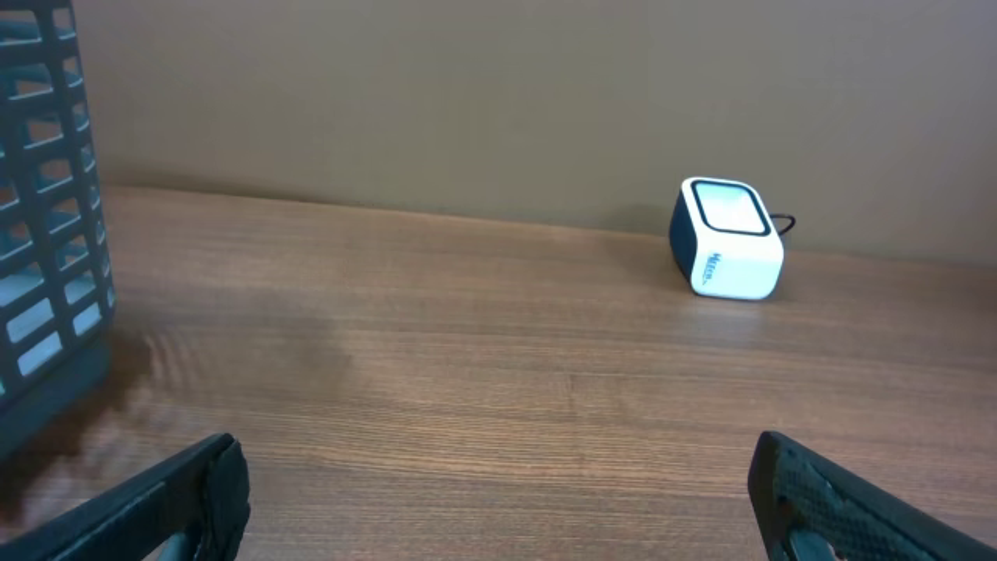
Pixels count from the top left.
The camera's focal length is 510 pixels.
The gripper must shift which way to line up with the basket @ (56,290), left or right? left
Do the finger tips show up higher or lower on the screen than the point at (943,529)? higher
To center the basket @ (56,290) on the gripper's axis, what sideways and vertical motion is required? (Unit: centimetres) left by 24.3 centimetres and down by 5.3 centimetres
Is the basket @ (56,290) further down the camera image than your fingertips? no
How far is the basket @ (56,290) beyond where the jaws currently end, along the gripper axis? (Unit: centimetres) 17.3 centimetres
